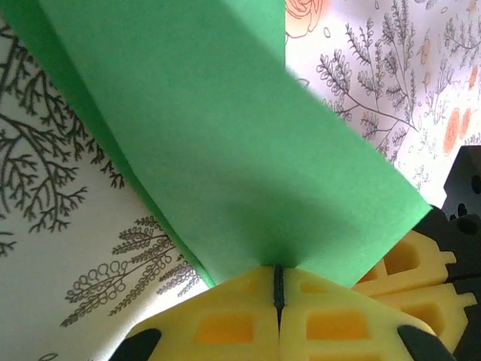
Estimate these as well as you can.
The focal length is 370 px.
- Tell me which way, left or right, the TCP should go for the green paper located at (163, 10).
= left
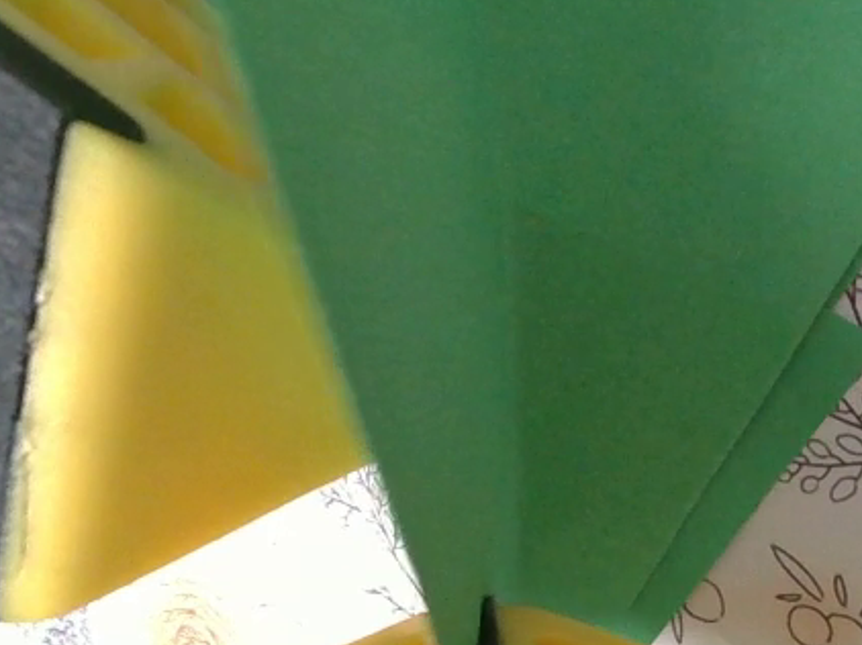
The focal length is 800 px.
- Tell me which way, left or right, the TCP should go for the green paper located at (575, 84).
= right
